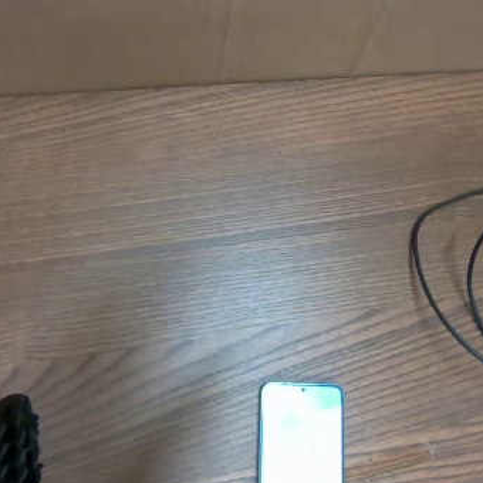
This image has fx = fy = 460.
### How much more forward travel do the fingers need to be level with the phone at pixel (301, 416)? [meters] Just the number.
0.236

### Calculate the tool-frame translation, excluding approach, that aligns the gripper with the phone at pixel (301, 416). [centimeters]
right 3.8 / down 23.7

